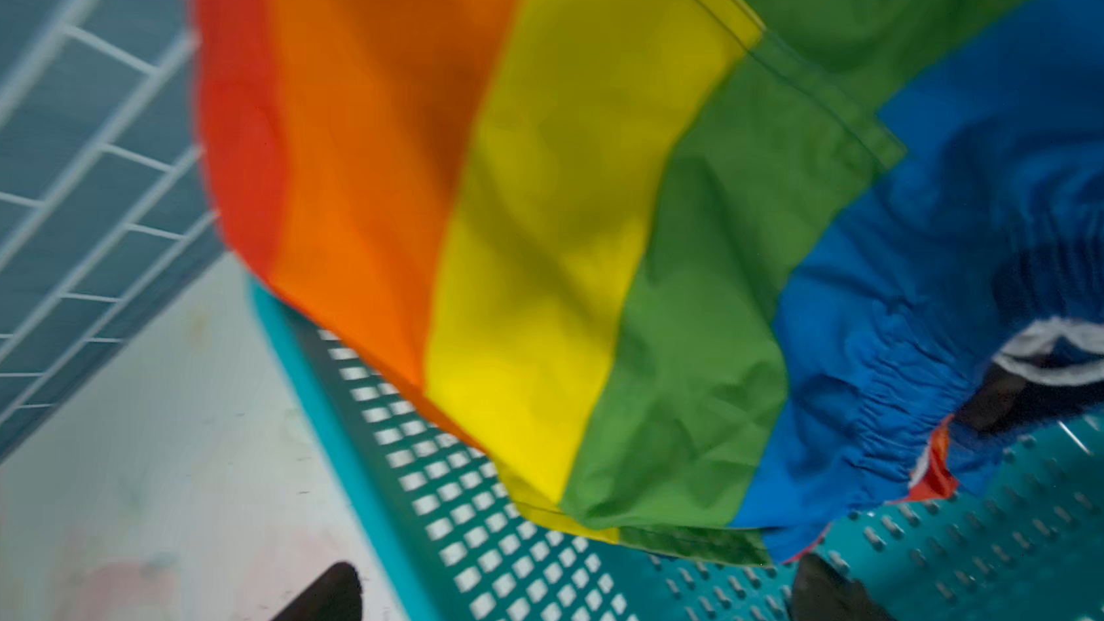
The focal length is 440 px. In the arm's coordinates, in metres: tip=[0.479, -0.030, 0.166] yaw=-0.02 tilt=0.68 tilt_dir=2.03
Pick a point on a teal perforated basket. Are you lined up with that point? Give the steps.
Teal perforated basket: at (1036, 579)
Spot straight below the gripper: (632, 499)
Gap right in the image ≈ 0.149 m
Gap up in the image ≈ -0.035 m
Image right, in the arm's axes = (cos(yaw), sin(yaw)) = (cos(-0.02), sin(-0.02)) = (1.000, -0.020)
Image up, in the arm's axes = (-sin(yaw), cos(yaw)) = (0.020, 1.000)
Move = gap right * image right + gap up * image up = 0.149 * (1.000, -0.020) + (-0.035) * (0.020, 1.000) = (0.148, -0.038) m
New position = tip + move = (0.479, -0.030) + (0.148, -0.038) = (0.627, -0.068) m
Distance to move = sqrt(0.148^2 + (-0.038)^2) = 0.153 m
Lined up (within 0.02 m)? 0.153 >= 0.02, so no
